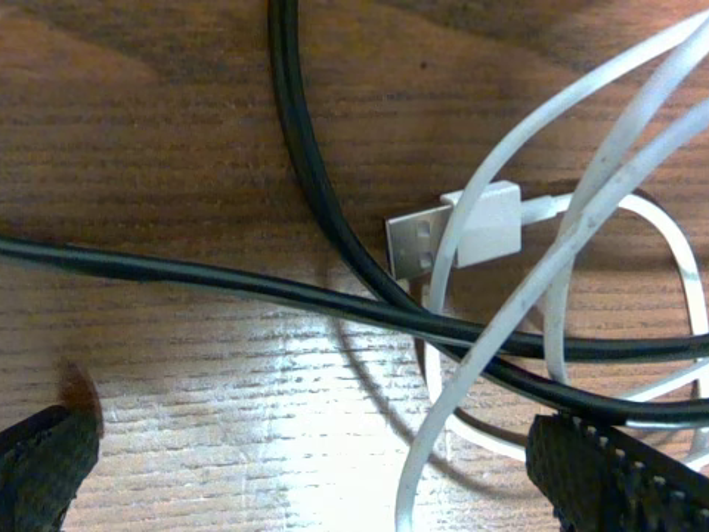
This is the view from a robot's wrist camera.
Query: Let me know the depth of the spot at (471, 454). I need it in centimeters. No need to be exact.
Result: 12 centimeters
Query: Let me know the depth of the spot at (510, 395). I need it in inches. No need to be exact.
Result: 5 inches
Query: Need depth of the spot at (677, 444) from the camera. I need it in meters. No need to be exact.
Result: 0.13 meters
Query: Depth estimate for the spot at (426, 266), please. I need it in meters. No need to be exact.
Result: 0.10 meters
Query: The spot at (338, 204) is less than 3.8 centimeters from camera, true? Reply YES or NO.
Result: NO
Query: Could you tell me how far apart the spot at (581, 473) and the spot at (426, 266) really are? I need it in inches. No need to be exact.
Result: 2 inches
